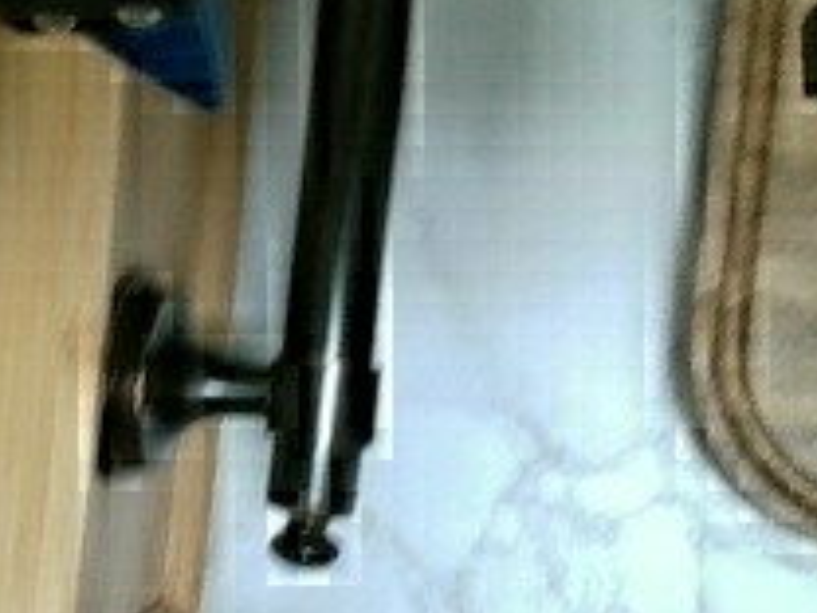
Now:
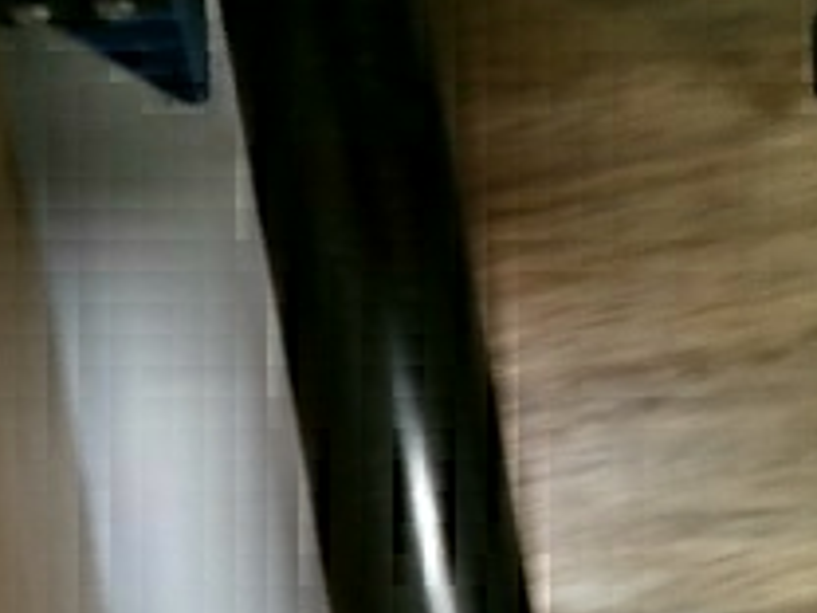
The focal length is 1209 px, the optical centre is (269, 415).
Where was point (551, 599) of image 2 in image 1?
[767, 285]
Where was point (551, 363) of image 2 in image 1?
[810, 148]
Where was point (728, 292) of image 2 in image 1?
out of view
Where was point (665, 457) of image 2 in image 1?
out of view
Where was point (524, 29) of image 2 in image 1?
out of view
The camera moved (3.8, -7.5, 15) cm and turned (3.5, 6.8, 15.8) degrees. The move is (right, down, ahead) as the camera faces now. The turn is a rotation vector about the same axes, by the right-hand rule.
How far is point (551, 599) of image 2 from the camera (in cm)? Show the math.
In image 1: (767, 285)
Lens distortion: small
Corrected for the turn = (767, 285) rotated by (-3.5, -6.8, -15.8) degrees = (564, 257)
Disparity in y = 257 - 599 = -342 px
Pixels from centre = 257 - 415 = -158 px
Depth = (focal length × move down - pixels from centre × move ahead) / disparity = (1209 × (-7.5) - (-158) × 15) / (-342) = (-9067.5 - (-2370)) / (-342) = -6697.5 / (-342) = 19.6 cm
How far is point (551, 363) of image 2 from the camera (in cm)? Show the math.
In image 1: (810, 148)
Lens distortion: small
Corrected for the turn = (810, 148) rotated by (-3.5, -6.8, -15.8) degrees = (564, 123)
Disparity in y = 123 - 363 = -240 px
Pixels from centre = 123 - 415 = -292 px
Depth = (focal length × move down - pixels from centre × move ahead) / disparity = (1209 × (-7.5) - (-292) × 15) / (-240) = (-9067.5 - (-4380)) / (-240) = -4687.5 / (-240) = 19.5 cm
